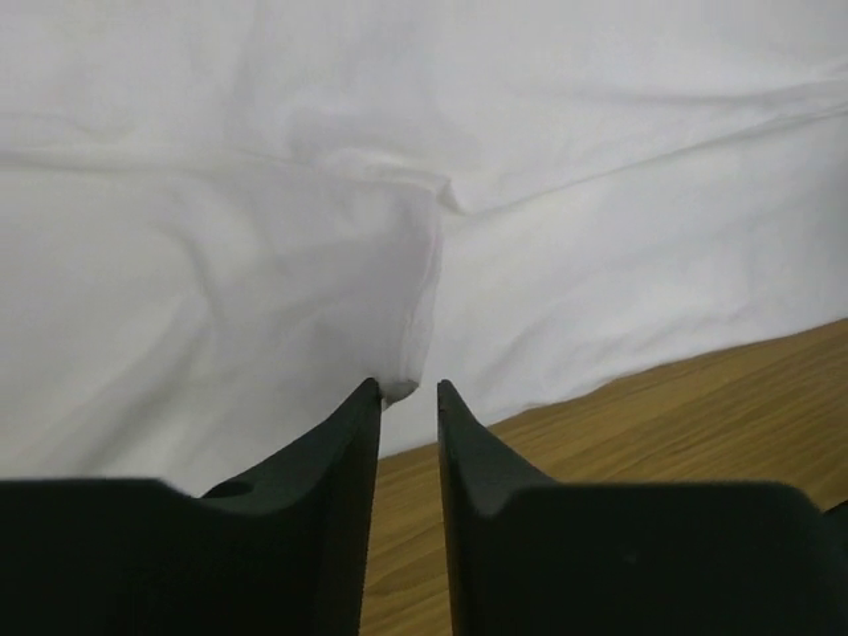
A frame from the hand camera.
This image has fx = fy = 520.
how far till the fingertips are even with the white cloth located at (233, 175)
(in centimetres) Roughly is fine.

around 6 centimetres

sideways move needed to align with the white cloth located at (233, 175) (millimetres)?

left: 56 millimetres

